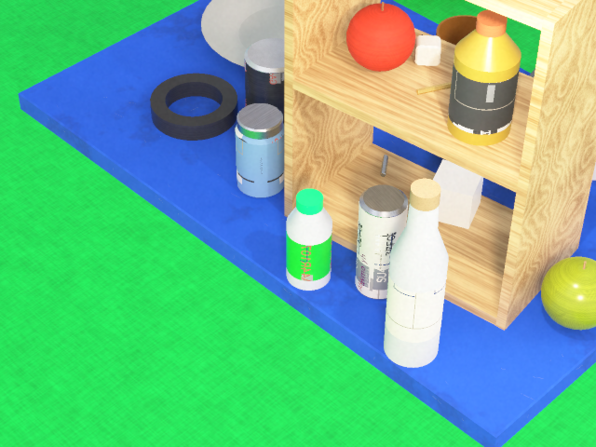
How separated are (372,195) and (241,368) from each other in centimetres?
126.8

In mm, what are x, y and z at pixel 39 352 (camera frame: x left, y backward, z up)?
(522, -2686, -261)

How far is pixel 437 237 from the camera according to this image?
134.0cm

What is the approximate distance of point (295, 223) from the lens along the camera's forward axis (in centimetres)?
147.3

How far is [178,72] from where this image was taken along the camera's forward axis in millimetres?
1839

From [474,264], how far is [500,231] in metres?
0.07

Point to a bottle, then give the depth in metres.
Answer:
(483, 83), 1.338 metres

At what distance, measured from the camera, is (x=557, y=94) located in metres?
1.29

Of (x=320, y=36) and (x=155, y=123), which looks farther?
(x=155, y=123)

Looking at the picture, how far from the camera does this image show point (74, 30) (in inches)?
139.06

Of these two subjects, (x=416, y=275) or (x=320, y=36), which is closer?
(x=416, y=275)

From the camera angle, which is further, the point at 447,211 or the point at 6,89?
the point at 6,89

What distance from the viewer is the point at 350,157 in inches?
65.90

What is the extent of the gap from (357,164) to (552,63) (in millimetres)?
465

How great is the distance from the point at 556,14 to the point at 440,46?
1.031 ft

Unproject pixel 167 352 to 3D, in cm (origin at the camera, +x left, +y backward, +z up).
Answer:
(26.5, -268.8, -26.1)

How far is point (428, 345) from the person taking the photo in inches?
56.03

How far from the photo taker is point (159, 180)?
1669mm
